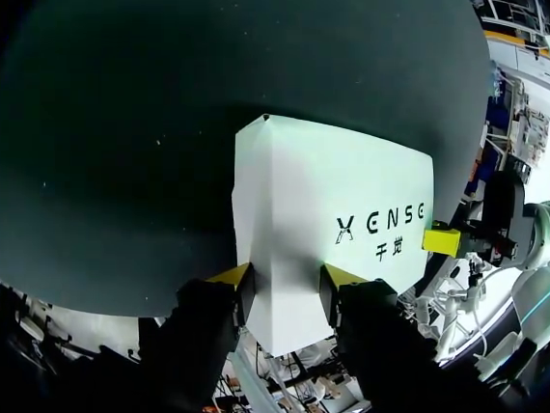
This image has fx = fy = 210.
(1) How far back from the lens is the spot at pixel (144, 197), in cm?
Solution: 11.5 centimeters or so.
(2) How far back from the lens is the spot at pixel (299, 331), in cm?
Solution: 11.6 centimeters or so.
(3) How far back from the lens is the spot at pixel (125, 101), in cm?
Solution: 8.3 centimeters or so.
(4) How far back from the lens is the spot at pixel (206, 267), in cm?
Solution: 16.5 centimeters or so.
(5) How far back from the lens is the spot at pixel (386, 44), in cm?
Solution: 12.0 centimeters or so.
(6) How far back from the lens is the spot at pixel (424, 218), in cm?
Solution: 16.9 centimeters or so.
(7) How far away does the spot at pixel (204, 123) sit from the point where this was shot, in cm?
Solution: Close to 11.0 centimeters.
